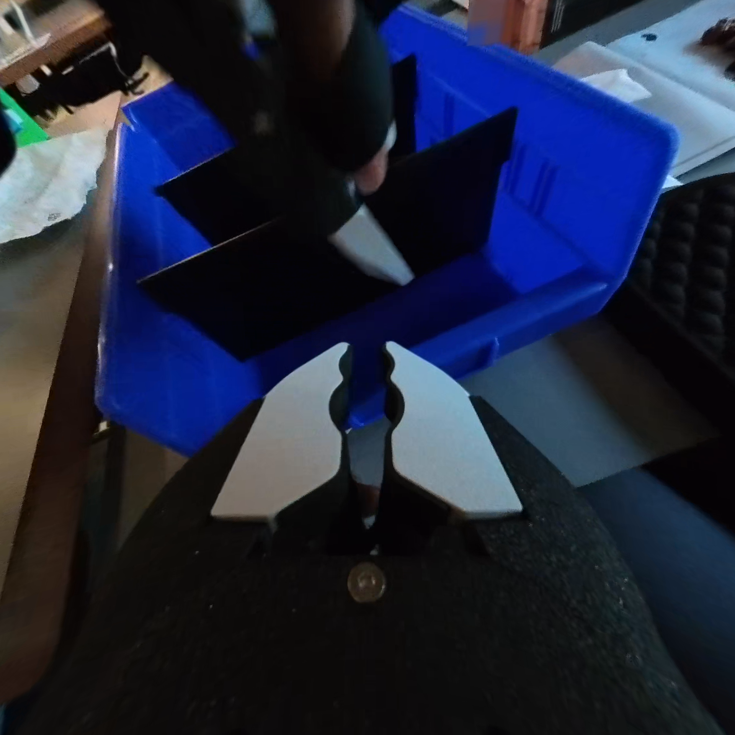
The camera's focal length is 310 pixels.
Seen from the camera, of point 714,716 and point 177,552 the further one is point 714,716.
Checking point 576,416 against point 582,722, the one with less depth is point 582,722.
Comparing point 249,11 and point 38,496, the smaller distance from the camera belongs to point 249,11.
Relative to the camera, point 294,513 sits at a depth of 65 millimetres.
The Euclidean distance from point 582,722 to point 177,552 measures 65 millimetres.
